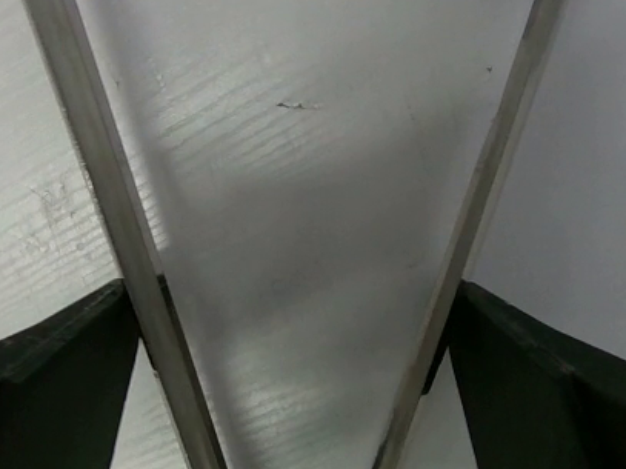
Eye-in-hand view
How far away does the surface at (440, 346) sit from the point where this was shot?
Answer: 15.6 cm
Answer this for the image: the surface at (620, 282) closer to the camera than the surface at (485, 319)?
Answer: no
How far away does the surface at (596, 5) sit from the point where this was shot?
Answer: 13.8 cm
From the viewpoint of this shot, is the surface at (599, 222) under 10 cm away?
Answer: no
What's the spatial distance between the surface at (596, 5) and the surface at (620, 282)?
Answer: 6.6 cm
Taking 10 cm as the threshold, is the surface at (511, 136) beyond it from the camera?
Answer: yes
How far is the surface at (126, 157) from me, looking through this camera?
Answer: 14.9 cm
